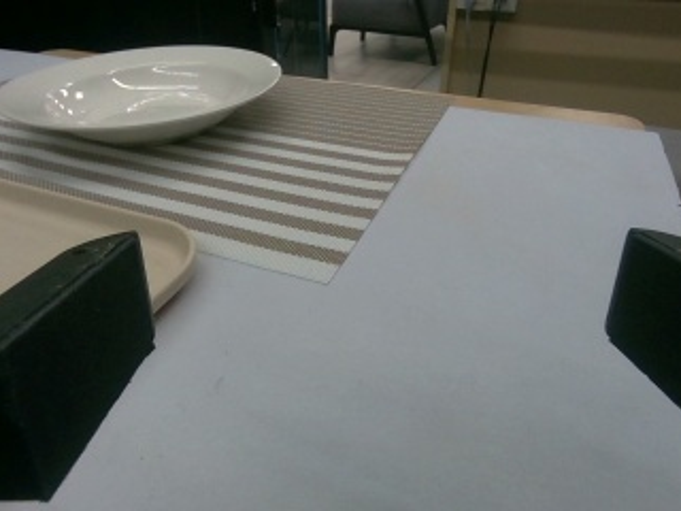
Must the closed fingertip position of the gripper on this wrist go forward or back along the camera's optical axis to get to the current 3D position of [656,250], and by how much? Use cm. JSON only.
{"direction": "back", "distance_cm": 3.9}

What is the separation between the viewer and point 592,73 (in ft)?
4.456

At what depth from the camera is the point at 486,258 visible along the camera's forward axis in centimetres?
23.1

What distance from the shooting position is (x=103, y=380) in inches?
2.90

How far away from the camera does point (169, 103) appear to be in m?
0.410

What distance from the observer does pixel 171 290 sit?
0.649 ft

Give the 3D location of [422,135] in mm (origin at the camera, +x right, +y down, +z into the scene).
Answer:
(65, -95, 363)

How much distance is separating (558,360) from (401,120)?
266 millimetres

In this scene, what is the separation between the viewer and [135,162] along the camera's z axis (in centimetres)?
32.6

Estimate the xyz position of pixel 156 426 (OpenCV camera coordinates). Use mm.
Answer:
(-63, 58, 158)

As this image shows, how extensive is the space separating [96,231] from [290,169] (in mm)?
126

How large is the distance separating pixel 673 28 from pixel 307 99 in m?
1.321

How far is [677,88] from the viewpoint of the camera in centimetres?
130.1

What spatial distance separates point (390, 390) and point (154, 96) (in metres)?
0.367

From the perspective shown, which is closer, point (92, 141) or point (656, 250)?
point (656, 250)

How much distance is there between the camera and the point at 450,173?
0.309m

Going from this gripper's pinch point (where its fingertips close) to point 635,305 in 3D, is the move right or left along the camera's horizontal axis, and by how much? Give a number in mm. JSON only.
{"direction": "right", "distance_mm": 39}

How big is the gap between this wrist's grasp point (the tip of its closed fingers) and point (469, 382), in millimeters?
79

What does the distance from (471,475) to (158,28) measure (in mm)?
1383

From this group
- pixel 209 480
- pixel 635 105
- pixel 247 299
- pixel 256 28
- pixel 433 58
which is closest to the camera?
pixel 209 480

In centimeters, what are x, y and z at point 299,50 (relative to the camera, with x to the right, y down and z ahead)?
(-17.4, -86.7, 194.8)

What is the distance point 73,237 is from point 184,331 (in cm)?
9.9

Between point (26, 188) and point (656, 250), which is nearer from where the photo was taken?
point (656, 250)

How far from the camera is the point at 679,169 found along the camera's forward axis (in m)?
1.923

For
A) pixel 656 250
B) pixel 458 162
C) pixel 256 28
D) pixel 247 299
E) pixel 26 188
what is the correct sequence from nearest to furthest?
pixel 656 250 → pixel 247 299 → pixel 26 188 → pixel 458 162 → pixel 256 28

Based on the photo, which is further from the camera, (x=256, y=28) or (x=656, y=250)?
(x=256, y=28)

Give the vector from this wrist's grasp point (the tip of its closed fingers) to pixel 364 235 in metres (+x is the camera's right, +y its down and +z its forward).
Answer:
(0.003, -0.017, 0.139)
